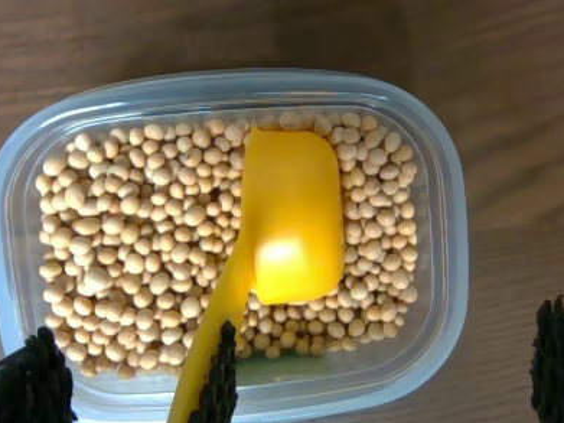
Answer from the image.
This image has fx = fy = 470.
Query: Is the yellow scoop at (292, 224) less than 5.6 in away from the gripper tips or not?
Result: Yes
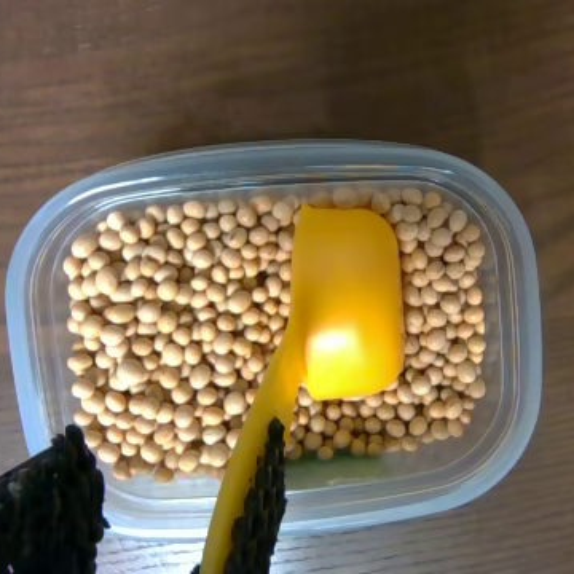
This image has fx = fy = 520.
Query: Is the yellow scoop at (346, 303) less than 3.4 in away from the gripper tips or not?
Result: Yes
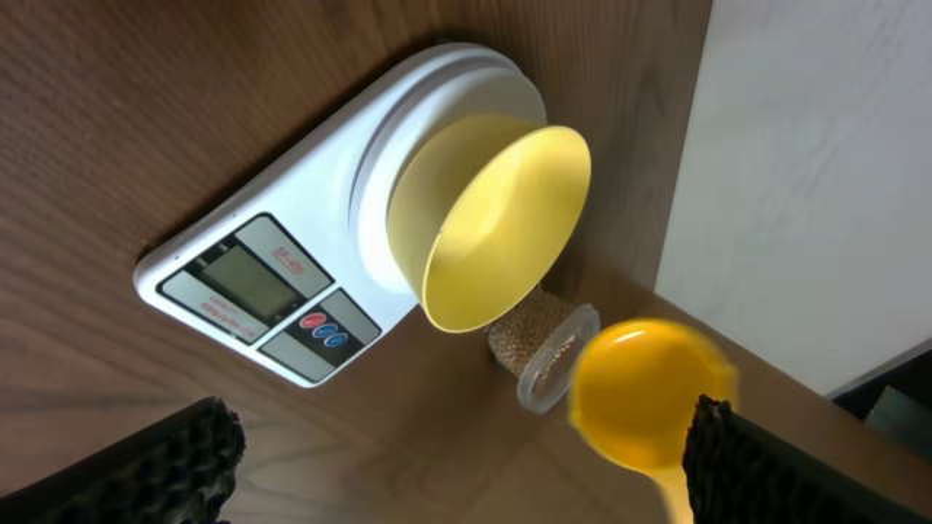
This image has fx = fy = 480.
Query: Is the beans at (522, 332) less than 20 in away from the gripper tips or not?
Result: Yes
